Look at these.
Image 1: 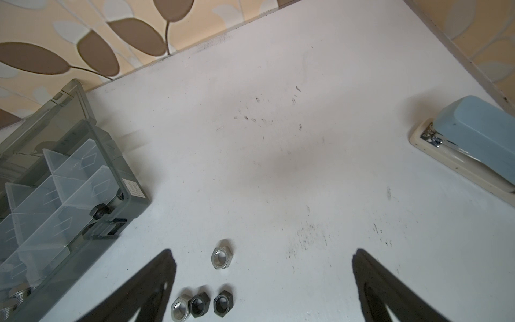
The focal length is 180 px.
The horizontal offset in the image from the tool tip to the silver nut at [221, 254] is 57 mm to the left.
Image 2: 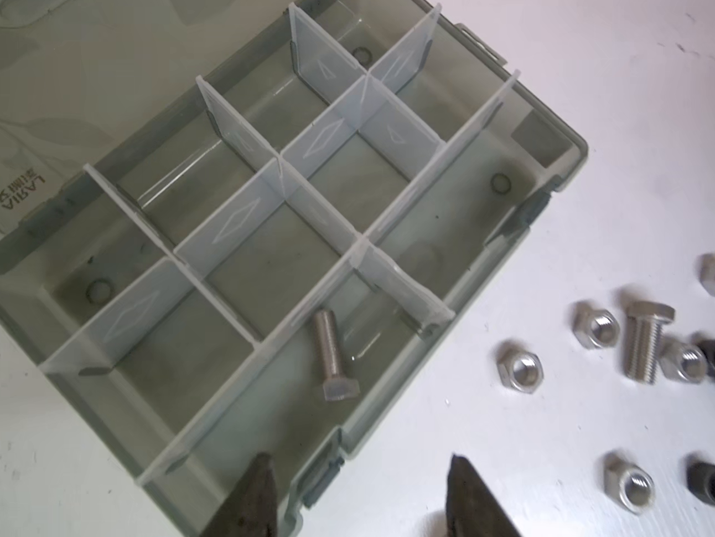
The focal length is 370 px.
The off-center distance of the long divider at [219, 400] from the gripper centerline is 67 mm to the left.
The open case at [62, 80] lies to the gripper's left.
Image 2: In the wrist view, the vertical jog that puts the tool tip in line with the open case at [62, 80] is 80 mm up.
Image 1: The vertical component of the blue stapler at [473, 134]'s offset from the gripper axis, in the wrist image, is 30 mm up.
